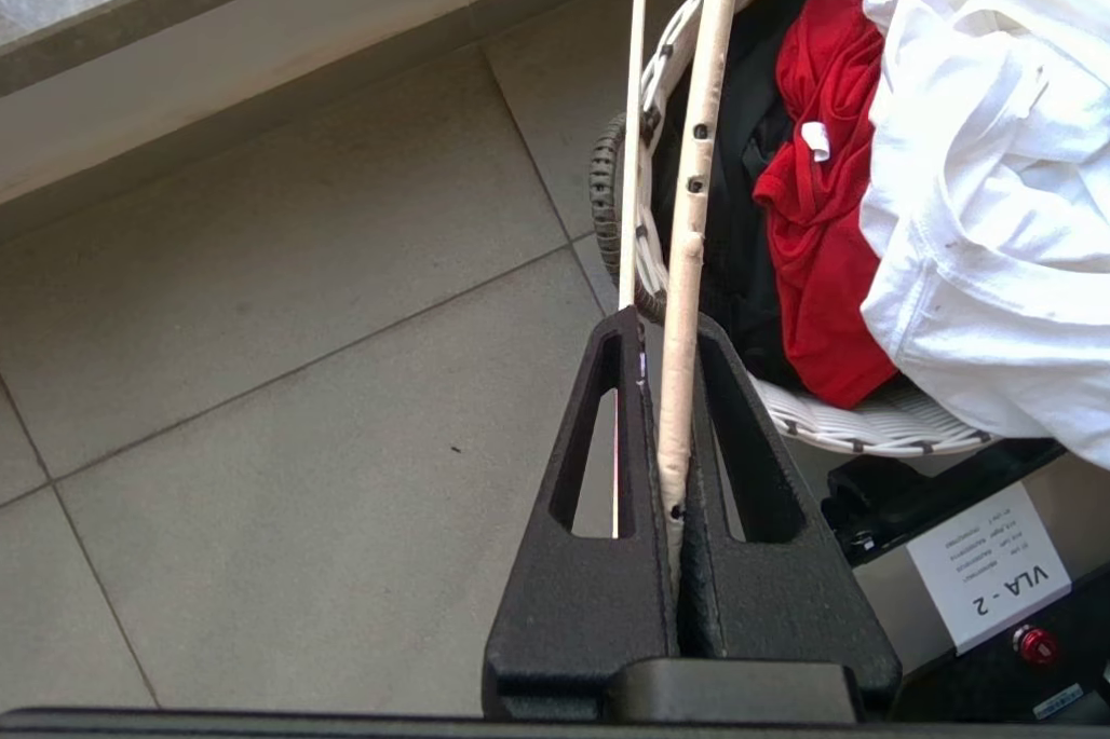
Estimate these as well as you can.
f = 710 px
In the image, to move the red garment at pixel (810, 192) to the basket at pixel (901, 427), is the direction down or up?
Down
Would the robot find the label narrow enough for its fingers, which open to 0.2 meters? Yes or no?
Yes
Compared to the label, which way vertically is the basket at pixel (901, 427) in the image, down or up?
Up
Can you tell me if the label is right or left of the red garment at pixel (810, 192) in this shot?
Right
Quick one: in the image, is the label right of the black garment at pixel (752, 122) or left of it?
Right
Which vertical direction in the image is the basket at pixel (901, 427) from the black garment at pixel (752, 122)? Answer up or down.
Down
